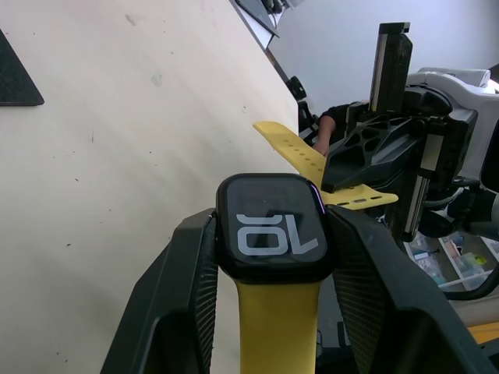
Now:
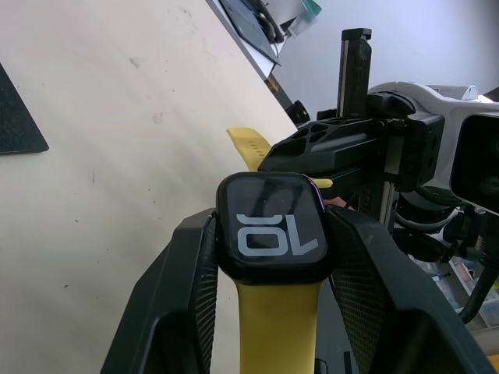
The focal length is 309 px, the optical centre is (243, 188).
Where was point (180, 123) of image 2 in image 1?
[190, 104]
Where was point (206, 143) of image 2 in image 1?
[215, 125]
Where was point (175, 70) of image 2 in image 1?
[182, 47]
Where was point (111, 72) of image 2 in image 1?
[121, 51]
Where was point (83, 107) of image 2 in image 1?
[98, 91]
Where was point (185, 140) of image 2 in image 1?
[195, 123]
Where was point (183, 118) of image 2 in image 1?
[193, 99]
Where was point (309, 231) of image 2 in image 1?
on the gripper
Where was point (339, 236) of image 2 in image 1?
on the gripper
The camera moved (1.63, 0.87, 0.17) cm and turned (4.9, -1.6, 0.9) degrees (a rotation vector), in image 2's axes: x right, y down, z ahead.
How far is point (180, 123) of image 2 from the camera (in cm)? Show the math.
Match in image 1: (190, 104)
Lens distortion: small
Without the rotation = (190, 104) rotated by (-4.9, 1.6, -0.9) degrees = (199, 133)
Disparity in x = 199 - 180 = 19 px
Pixels from centre = 199 - 243 = -44 px
Depth = (focal length * move right - pixels from centre * move ahead) / disparity = (309 * 1.63 - (-44) * 0.17) / 19 = (503.67 - (-7.48)) / 19 = 511.15 / 19 = 26.9 cm
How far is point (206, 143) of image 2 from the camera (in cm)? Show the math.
Match in image 1: (215, 125)
Lens distortion: small
Without the rotation = (215, 125) rotated by (-4.9, 1.6, -0.9) degrees = (223, 153)
Disparity in x = 223 - 206 = 17 px
Pixels from centre = 223 - 243 = -20 px
Depth = (focal length * move right - pixels from centre * move ahead) / disparity = (309 * 1.63 - (-20) * 0.17) / 17 = (503.67 - (-3.4)) / 17 = 507.07 / 17 = 29.8 cm
